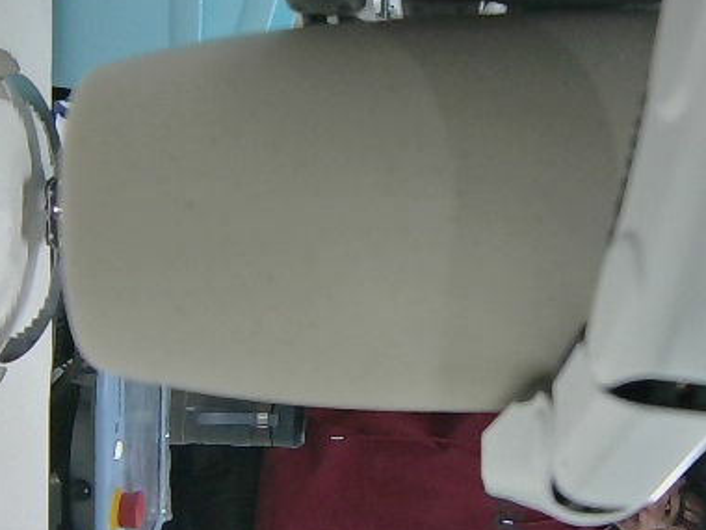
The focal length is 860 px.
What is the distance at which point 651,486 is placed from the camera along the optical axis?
102mm

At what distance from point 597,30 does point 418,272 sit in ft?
0.131

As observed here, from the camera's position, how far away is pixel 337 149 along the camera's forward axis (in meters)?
0.110

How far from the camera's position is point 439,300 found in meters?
0.110

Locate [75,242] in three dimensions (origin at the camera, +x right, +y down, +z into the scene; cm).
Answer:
(-3.7, -0.3, 12.0)

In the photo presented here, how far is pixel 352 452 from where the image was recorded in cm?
142.6

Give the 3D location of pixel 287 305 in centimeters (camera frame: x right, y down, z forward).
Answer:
(-0.8, 0.5, 11.3)

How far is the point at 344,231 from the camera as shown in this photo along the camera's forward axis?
0.359ft

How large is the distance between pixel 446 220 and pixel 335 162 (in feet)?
0.053

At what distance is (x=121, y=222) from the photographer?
0.117 m

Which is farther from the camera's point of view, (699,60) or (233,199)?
(233,199)

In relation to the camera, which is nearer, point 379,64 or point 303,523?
point 379,64

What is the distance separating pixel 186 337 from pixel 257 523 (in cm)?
142.9

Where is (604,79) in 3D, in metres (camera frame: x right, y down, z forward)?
(0.032, -0.024, 0.107)

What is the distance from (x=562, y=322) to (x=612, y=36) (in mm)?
38

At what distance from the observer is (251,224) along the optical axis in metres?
0.112

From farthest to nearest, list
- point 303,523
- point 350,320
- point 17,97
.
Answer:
point 303,523 > point 17,97 > point 350,320

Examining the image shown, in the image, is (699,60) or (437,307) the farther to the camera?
(437,307)

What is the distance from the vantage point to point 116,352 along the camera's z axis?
0.411 feet

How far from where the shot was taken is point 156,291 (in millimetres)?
117

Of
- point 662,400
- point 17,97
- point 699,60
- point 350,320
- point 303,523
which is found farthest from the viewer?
point 303,523
